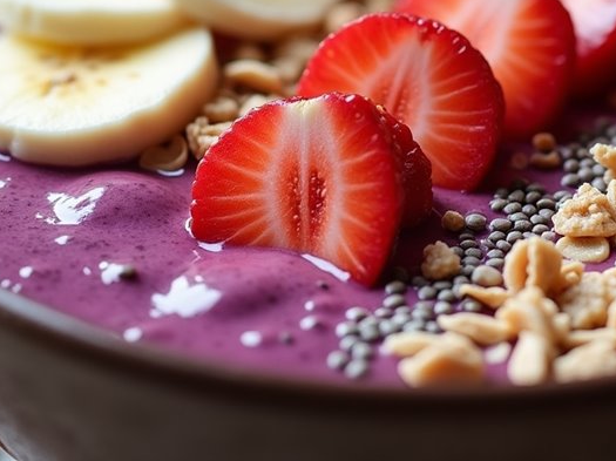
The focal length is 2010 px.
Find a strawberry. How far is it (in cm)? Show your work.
Pixel: (305, 183)
Opposite edges: (196, 178), (404, 188)
Span in pixels = sqrt((404 - 196)^2 + (188 - 178)^2) = 208 px
Actual span: about 2.4 cm
Distance = focal length * actual span / span in pixels = 2010 * 2.4 / 208 = 23.2 cm
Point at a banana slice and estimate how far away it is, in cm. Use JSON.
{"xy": [82, 95], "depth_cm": 25.5}
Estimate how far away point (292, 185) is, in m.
0.23
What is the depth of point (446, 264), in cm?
23.0
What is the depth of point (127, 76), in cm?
26.0
